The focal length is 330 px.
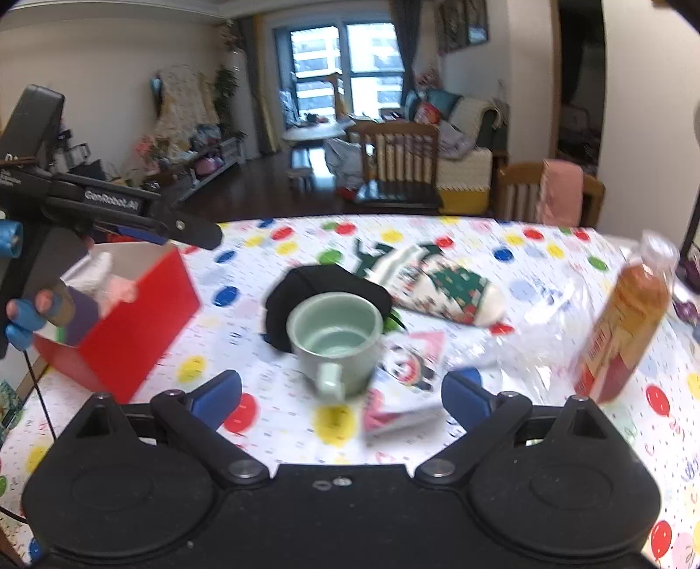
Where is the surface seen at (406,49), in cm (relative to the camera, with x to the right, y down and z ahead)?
(87.0, -342.4, 345.4)

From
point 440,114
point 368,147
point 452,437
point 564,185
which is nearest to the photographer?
point 452,437

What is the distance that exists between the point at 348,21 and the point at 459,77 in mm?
2198

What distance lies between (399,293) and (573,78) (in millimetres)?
4827

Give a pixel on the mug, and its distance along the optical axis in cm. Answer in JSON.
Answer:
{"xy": [335, 337], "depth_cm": 34.5}

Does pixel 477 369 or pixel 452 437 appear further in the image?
pixel 477 369

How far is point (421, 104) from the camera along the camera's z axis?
3.20 meters

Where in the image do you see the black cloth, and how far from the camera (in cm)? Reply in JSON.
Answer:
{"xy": [302, 285], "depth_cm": 33.6}

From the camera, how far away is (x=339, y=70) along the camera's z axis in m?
3.95

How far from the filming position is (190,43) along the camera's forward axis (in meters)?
2.78

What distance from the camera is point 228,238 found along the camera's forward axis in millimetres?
635

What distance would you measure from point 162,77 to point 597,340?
3.89 meters

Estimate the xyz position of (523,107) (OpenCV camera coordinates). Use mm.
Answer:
(1083, -1156, 1497)

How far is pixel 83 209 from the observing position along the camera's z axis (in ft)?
0.43

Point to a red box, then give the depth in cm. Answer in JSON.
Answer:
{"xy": [127, 324], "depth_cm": 31.8}

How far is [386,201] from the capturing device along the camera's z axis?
1505 millimetres

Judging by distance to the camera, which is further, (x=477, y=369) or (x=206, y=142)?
(x=206, y=142)

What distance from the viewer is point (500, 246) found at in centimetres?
51.5

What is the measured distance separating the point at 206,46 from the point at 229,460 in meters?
4.91

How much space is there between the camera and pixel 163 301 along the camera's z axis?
37.7cm
